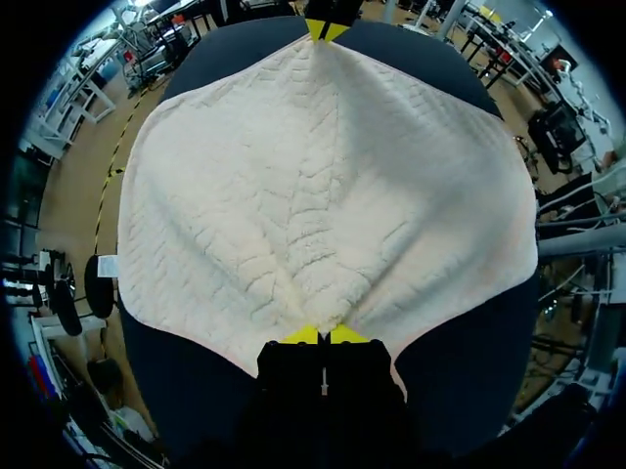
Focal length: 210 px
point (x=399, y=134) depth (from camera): 175 millimetres
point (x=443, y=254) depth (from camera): 164 millimetres
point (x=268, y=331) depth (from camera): 150 millimetres
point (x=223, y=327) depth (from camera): 166 millimetres
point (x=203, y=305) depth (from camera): 172 millimetres
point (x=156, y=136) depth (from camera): 196 millimetres
